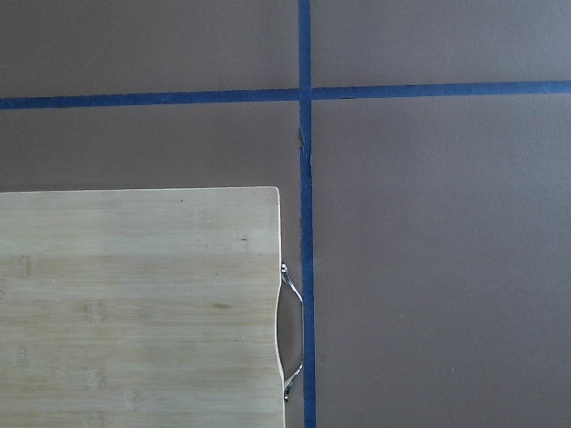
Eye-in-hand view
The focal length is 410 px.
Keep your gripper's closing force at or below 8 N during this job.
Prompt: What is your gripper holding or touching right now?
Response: Nothing that can be seen

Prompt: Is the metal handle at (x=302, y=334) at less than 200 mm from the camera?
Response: no

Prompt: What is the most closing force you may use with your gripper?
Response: You may use at most 8 N of closing force.

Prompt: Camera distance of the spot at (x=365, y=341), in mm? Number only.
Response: 353

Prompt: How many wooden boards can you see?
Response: There is one wooden board.

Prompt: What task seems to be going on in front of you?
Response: No clear task is under way; a wooden board is just lying on a surface marked with tape.

